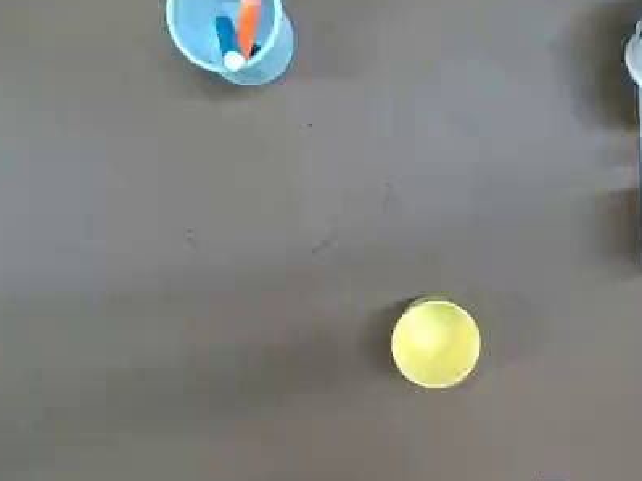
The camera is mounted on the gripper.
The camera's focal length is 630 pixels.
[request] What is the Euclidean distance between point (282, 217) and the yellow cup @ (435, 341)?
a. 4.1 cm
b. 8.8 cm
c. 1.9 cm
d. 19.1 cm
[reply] d
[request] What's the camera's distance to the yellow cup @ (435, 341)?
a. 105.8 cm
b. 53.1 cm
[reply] b
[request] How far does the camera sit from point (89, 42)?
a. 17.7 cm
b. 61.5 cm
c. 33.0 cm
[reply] b
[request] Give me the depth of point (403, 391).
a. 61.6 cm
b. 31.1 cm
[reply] a
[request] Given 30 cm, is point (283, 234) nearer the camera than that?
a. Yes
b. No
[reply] b
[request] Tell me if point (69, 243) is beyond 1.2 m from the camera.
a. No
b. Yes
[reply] a
